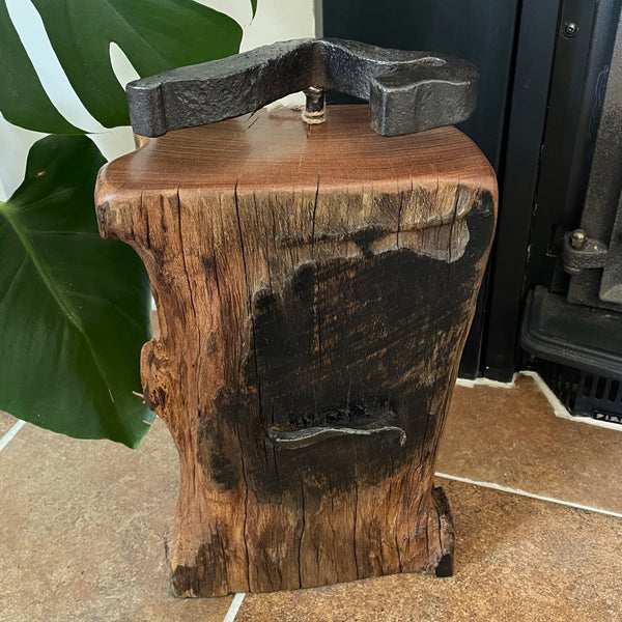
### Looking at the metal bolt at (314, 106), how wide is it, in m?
0.018 metres

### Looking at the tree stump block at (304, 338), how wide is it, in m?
0.266 metres

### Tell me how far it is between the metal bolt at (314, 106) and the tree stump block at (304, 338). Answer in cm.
20.0 centimetres

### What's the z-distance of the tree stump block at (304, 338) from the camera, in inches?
35.1 inches

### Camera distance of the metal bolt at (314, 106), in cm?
92.3 centimetres

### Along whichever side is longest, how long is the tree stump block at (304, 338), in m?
0.394 metres

